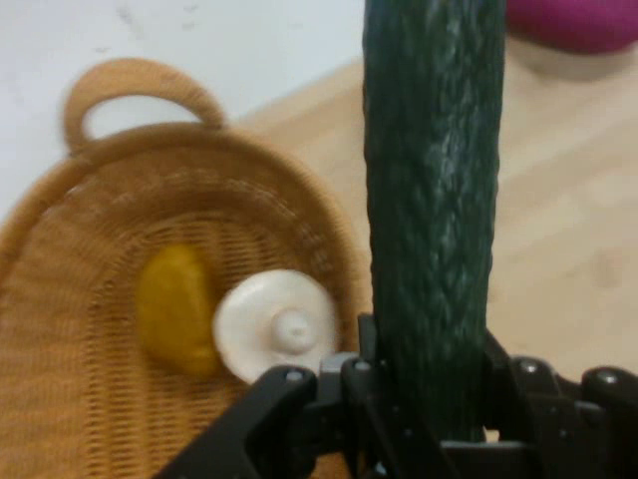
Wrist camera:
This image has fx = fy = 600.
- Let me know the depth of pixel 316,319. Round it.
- Approximately 15 inches
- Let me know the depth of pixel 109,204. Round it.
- Approximately 17 inches
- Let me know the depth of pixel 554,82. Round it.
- Approximately 17 inches
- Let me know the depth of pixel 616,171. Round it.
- Approximately 16 inches
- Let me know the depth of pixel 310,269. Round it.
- Approximately 17 inches
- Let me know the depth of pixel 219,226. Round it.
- Approximately 18 inches
